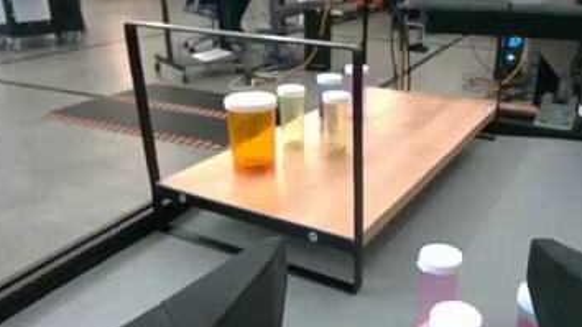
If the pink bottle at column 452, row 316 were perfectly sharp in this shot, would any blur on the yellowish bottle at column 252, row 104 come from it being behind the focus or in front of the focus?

behind the focus

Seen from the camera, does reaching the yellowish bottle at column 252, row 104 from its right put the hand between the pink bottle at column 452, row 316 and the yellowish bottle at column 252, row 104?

yes

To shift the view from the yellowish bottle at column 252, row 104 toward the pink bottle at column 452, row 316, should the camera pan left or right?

right

